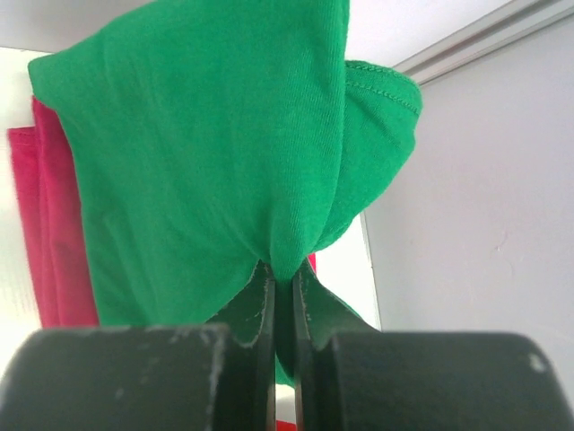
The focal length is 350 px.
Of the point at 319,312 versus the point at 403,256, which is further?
the point at 403,256

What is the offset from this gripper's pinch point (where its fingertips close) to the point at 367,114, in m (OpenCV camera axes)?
(0.031, -0.057, -0.020)

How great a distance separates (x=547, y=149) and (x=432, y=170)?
0.115m

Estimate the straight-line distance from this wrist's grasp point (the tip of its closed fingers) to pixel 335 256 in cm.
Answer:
33.6

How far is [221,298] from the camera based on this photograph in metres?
0.162

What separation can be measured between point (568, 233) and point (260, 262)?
0.325m

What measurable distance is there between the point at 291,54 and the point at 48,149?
0.762 feet

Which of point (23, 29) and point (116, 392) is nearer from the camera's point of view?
point (116, 392)

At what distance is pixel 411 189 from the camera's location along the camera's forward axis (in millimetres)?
437

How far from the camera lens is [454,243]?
15.80 inches

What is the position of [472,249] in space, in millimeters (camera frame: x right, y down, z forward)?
(206, 32, 386)

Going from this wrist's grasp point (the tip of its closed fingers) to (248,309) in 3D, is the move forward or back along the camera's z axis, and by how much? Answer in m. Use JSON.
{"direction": "back", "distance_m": 0.062}

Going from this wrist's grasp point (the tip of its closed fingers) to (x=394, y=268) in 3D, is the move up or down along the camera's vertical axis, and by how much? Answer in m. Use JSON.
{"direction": "down", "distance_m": 0.047}

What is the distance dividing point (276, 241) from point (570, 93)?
33.5 cm

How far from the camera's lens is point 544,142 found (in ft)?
1.055

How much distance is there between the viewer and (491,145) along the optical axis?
0.358m

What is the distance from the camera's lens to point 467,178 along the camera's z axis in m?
0.381

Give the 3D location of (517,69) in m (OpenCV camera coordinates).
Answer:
(0.222, -0.145, 0.332)

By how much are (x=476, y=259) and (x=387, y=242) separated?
0.118 meters

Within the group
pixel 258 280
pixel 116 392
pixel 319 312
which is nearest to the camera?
pixel 116 392

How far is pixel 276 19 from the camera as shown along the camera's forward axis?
0.378 ft

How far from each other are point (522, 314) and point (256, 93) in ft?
1.211

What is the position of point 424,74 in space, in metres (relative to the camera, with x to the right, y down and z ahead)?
(0.157, -0.166, 0.396)

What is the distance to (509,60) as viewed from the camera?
0.336 m

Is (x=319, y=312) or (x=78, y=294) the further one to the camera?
(x=78, y=294)

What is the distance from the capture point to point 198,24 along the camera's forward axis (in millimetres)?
127

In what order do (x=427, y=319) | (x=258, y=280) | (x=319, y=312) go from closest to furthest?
(x=319, y=312) → (x=258, y=280) → (x=427, y=319)
